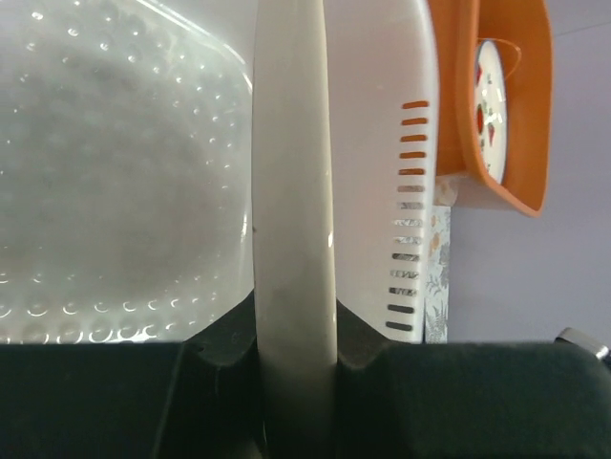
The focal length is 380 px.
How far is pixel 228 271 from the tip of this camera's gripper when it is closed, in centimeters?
17.5

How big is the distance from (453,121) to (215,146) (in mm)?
183

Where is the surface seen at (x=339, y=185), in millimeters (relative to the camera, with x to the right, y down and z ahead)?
(33, -38, 300)

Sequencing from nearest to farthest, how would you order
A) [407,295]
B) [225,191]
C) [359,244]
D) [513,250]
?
[407,295] → [359,244] → [225,191] → [513,250]

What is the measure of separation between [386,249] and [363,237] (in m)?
0.020

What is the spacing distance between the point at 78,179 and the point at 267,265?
7.91 inches

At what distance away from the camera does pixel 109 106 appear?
0.236 metres

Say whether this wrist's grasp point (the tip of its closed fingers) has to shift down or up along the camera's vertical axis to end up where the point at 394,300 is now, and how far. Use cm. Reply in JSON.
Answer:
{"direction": "down", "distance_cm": 3.1}

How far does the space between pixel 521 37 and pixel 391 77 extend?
403 mm

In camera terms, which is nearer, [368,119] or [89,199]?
[89,199]

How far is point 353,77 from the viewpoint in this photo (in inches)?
10.97

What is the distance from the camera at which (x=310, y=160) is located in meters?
0.073

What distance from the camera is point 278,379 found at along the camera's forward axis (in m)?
0.073

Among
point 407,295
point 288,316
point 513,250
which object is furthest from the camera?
point 513,250

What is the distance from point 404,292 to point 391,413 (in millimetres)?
240

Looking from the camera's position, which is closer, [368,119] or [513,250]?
[368,119]

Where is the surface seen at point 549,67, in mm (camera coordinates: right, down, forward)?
(364, -239, 535)

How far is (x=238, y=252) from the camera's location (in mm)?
322

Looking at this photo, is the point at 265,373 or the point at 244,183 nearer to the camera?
the point at 265,373

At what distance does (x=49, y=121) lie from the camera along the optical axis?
0.211 meters

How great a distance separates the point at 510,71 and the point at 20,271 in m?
0.654

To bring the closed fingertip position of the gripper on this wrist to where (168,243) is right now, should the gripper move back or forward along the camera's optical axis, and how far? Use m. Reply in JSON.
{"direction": "forward", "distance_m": 0.123}

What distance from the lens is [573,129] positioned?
2.068 feet

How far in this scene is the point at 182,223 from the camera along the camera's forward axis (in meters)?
0.281

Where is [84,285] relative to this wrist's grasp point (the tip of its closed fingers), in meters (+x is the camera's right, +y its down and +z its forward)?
(-0.131, 0.014, 0.081)

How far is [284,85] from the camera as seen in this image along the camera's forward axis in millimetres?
75

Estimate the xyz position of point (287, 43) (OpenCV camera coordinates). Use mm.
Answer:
(-2, -38, 76)
